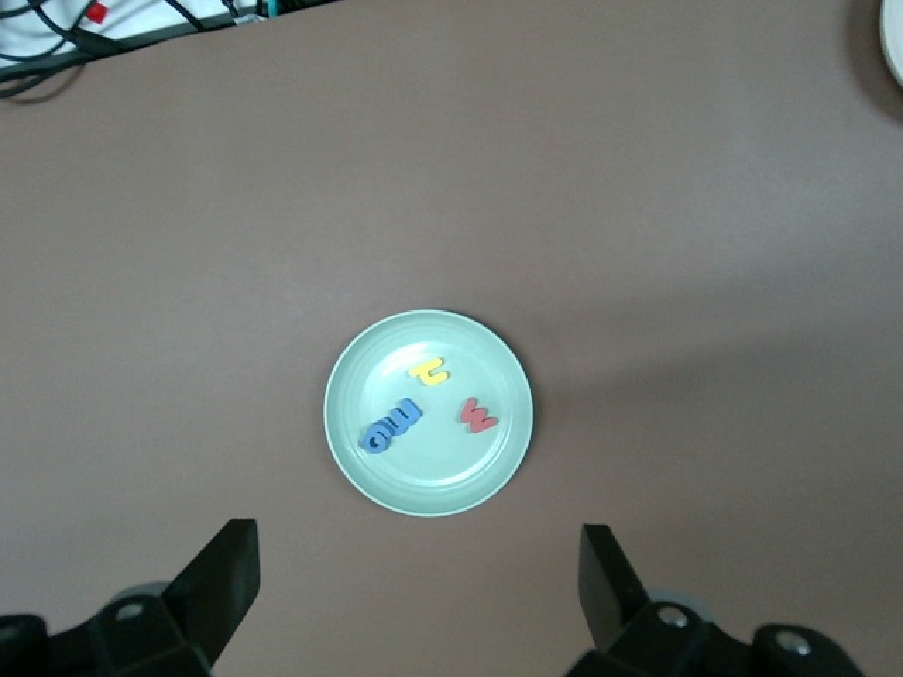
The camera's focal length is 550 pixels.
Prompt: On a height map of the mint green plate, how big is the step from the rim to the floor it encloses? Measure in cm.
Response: 1.9

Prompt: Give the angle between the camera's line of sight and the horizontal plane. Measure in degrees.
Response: 86

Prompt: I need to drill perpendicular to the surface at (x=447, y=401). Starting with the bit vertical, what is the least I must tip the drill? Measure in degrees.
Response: 0

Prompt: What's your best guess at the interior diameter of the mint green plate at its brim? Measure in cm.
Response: 18.9

